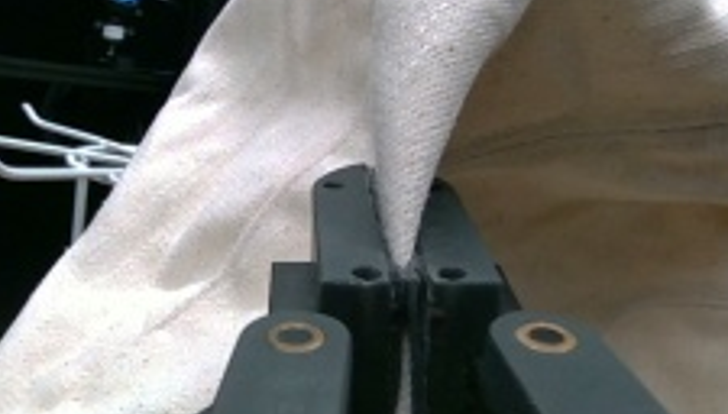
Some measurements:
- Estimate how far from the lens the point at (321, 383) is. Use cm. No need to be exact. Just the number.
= 6
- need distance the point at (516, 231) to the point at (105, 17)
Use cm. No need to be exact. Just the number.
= 142
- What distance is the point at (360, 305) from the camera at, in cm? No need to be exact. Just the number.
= 8
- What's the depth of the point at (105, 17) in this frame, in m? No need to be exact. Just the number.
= 1.42
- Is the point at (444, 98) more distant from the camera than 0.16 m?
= Nope
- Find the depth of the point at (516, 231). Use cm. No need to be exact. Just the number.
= 18
